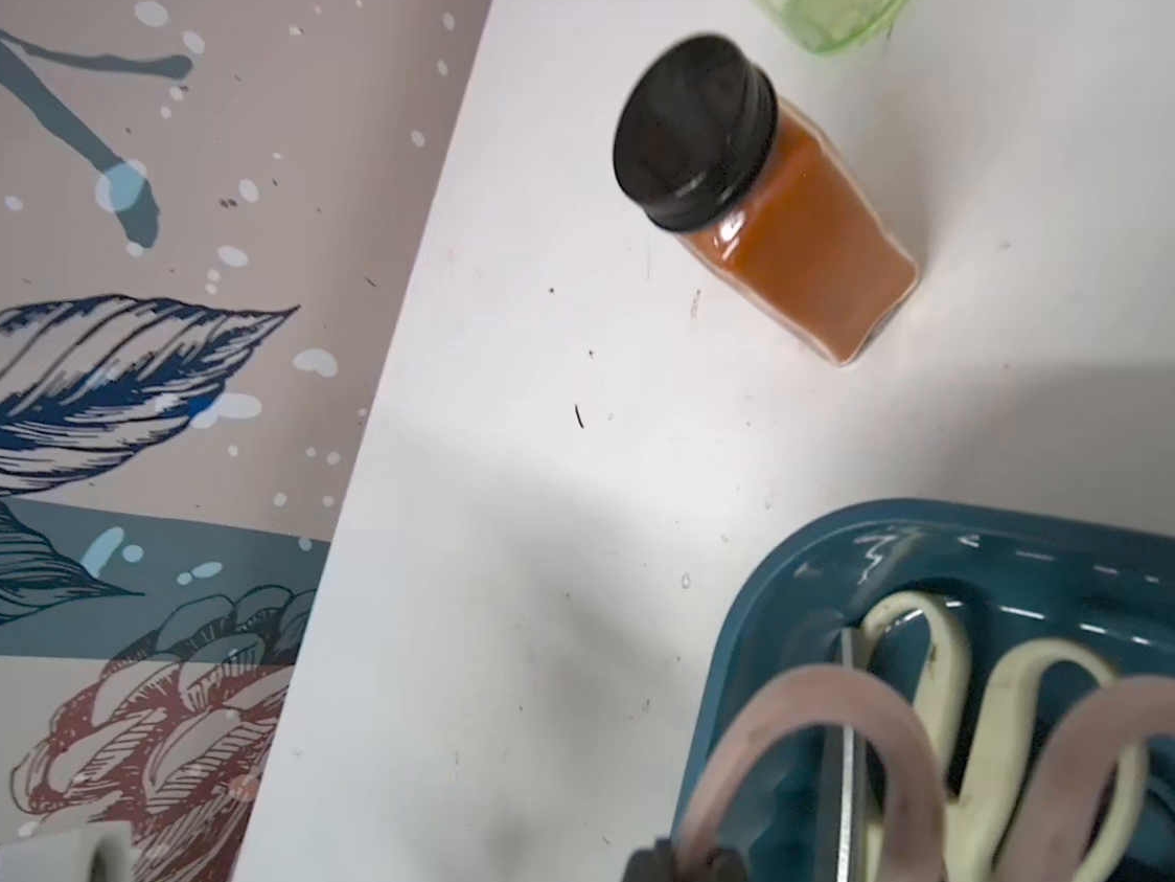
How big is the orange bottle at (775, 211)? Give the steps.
Real span ≈ 10.1 cm
Edges: (639, 81), (887, 317)
Apparent span = sqrt((887 - 639)^2 + (317 - 81)^2) = 342 px
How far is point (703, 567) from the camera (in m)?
0.263
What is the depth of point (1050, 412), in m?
0.204
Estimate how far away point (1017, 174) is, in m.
0.222
